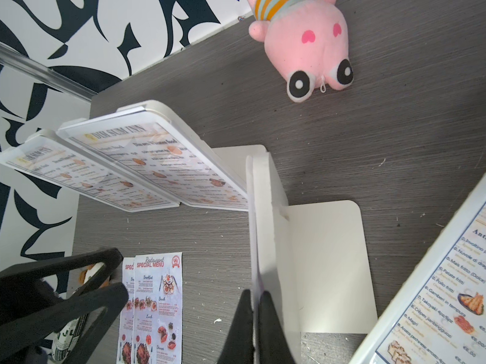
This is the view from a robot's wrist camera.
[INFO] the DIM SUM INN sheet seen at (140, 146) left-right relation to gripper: left
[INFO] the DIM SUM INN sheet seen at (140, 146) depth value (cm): 20.1
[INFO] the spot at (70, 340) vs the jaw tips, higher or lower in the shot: lower
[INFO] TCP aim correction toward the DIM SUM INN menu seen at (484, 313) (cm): right by 21.6, then down by 10.6
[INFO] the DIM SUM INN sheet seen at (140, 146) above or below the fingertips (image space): above
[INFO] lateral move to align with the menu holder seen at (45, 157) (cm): left by 29.6
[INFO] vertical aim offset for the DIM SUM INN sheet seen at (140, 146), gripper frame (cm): up by 2.9
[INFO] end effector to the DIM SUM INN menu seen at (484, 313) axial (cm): 6.5
